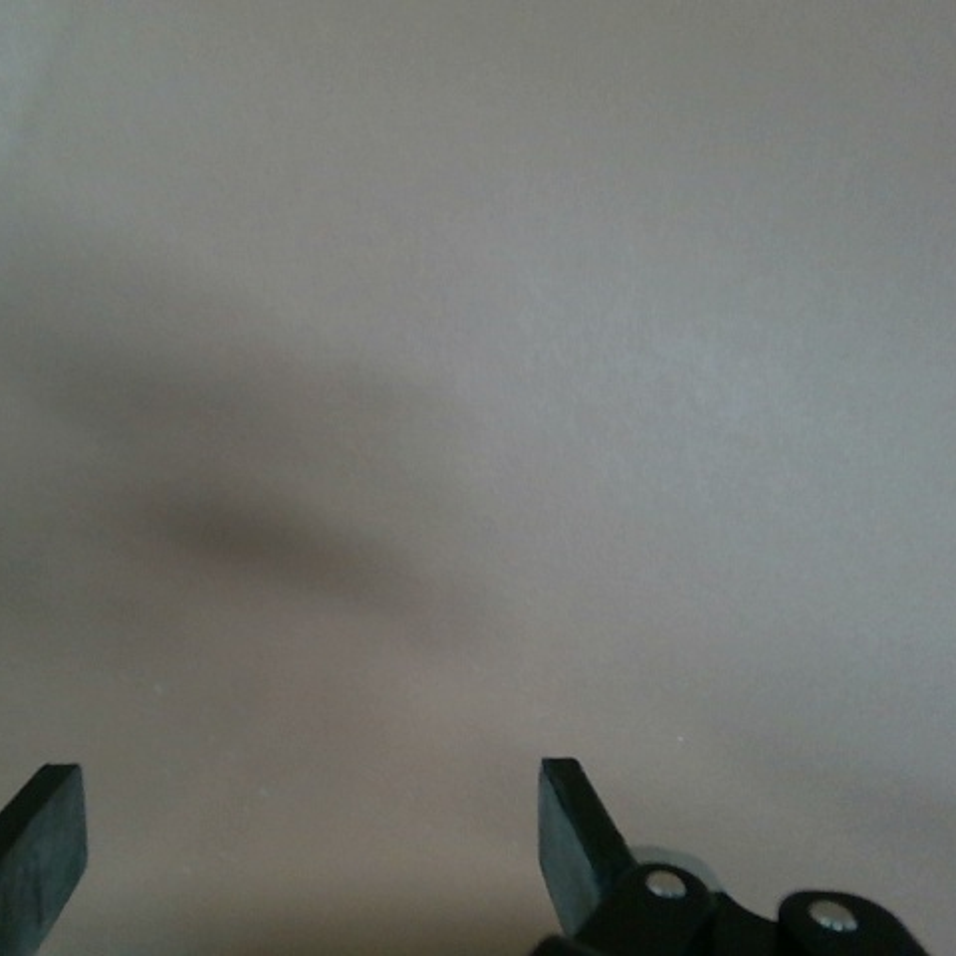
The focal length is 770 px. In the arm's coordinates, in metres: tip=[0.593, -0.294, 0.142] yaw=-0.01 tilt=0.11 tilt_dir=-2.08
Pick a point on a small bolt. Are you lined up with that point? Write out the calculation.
Small bolt: pixel (829, 915)
Spot straight below the gripper: (359, 571)
Gap right in the image ≈ 0.073 m
Gap up in the image ≈ 0.020 m, after correcting for the viewing angle (in raw pixels, the point is below the landing spot)
Image right, in the arm's axes = (cos(yaw), sin(yaw)) = (cos(-0.01), sin(-0.01)) = (1.000, -0.010)
Image up, in the arm's axes = (-sin(yaw), cos(yaw)) = (0.010, 1.000)
Move = gap right · image right + gap up · image up = 0.073 · (1.000, -0.010) + 0.020 · (0.010, 1.000) = (0.073, 0.019) m
New position = tip + move = (0.593, -0.294) + (0.073, 0.019) = (0.666, -0.275) m
Length of the move = √(0.073² + 0.019²) = 0.075 m
Lined up (within 0.02 m)? 0.075 ≥ 0.02, so no
